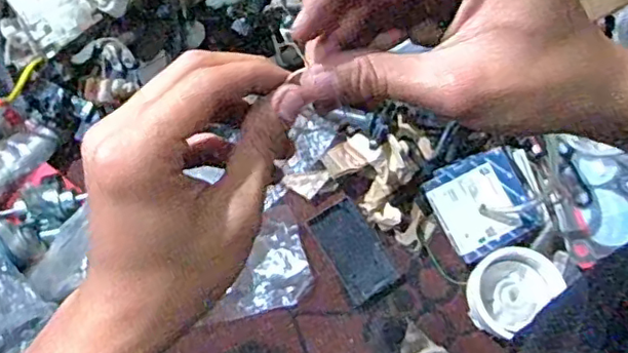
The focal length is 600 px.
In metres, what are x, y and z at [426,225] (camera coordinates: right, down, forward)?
(0.141, 0.061, 0.782)

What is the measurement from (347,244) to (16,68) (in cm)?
48.7

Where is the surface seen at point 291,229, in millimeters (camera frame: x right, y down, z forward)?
(-29, 67, 776)

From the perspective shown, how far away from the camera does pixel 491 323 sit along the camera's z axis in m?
0.720

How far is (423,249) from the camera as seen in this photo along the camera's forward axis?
776 mm

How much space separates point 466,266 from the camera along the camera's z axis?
758 mm

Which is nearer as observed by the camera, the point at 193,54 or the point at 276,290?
the point at 193,54

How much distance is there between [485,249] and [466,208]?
0.173ft

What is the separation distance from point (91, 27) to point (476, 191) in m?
0.525

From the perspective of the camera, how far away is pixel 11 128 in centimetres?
77.3

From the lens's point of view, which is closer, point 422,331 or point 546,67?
point 546,67

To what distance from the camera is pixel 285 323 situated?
752 mm

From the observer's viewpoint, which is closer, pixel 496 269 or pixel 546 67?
pixel 546 67

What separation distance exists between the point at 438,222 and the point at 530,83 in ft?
1.813

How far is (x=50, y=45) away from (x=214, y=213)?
61.1 centimetres

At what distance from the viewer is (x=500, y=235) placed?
2.455 ft

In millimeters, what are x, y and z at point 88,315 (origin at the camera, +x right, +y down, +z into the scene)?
(-89, 55, 234)

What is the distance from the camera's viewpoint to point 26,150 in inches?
29.37

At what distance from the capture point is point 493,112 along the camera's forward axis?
0.777ft

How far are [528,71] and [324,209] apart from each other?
56.6 cm

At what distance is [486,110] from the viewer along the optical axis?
0.772ft
